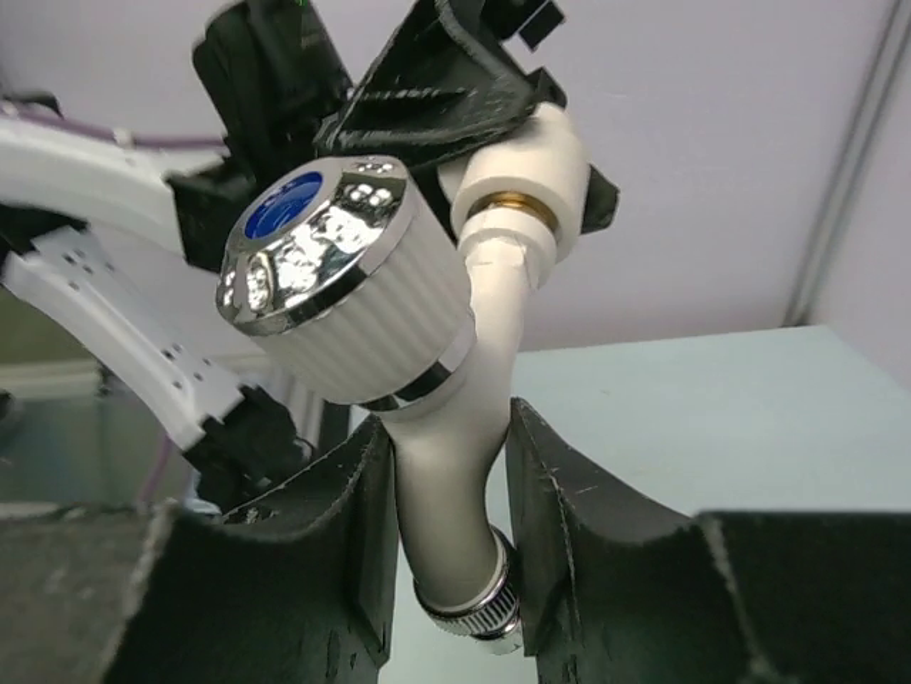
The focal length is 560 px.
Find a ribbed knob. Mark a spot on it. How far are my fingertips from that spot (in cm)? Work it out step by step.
Where the fingertips would meet: pixel (457, 408), depth ≈ 14.9 cm
Ribbed knob: pixel (346, 278), depth ≈ 8.6 cm
Forward = object depth - fingertip depth = 8.6 - 14.9 = -6.3 cm
Right of the fingertips ≈ -1.7 cm
Down from the fingertips ≈ -2.7 cm
Total distance = √(forward² + right² + down²) = √((-6.3)² + (-1.7)² + (-2.7)²) = 7.1 cm
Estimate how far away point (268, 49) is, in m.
0.270
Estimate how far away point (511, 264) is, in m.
0.142
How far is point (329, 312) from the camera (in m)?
0.088
